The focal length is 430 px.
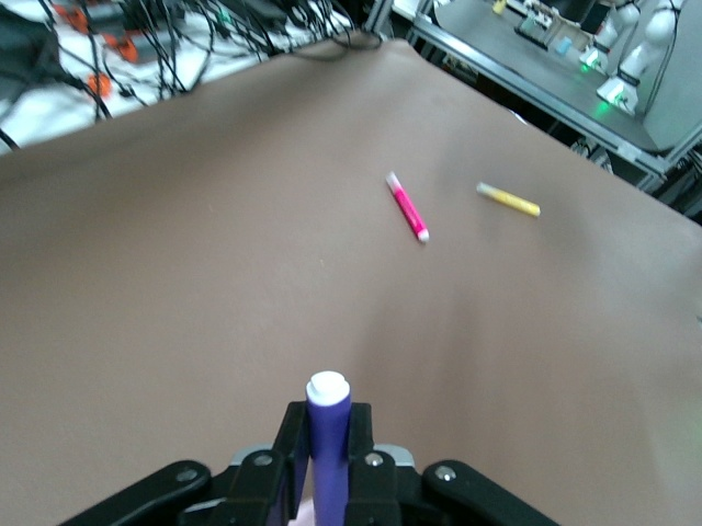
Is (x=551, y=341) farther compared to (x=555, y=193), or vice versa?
(x=555, y=193)

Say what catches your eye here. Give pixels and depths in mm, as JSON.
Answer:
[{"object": "purple pen", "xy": [326, 426], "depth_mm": 147}]

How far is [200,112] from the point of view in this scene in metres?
0.550

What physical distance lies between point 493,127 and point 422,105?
0.168 m

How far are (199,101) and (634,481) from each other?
66.8cm

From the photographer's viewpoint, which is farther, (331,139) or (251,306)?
(331,139)

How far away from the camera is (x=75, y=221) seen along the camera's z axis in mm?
367

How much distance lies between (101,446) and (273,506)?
22.4 centimetres

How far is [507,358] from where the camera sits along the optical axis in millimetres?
465

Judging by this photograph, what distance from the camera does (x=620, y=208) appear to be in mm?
865

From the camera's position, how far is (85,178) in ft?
1.329

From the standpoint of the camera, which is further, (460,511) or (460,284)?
(460,284)

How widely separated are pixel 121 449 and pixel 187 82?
1.676 feet

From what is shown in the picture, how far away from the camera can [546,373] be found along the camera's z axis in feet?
1.549

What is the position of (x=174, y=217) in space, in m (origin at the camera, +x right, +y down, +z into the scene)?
(-0.176, -0.049, 0.416)

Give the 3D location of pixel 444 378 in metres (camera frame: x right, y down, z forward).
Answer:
(0.088, 0.108, 0.413)

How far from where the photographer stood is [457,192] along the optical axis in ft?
2.191

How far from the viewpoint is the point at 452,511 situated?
0.100 metres
